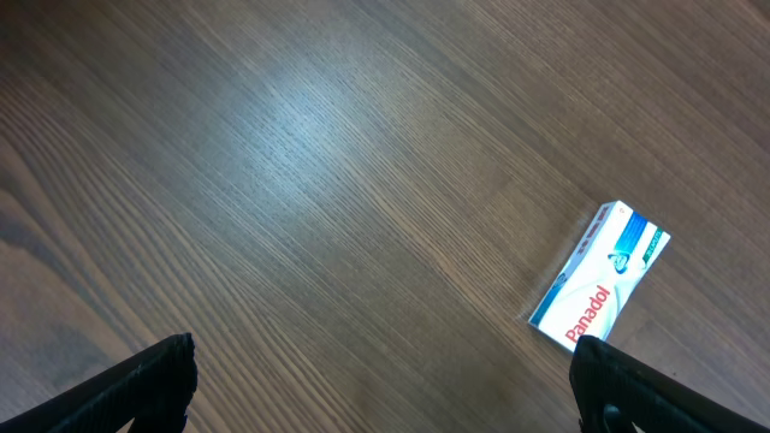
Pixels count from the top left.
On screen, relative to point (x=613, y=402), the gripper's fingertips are higher.
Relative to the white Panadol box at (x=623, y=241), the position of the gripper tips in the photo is lower.
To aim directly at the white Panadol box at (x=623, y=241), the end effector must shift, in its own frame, down.
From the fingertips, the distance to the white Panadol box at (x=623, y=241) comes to 27.7 cm.
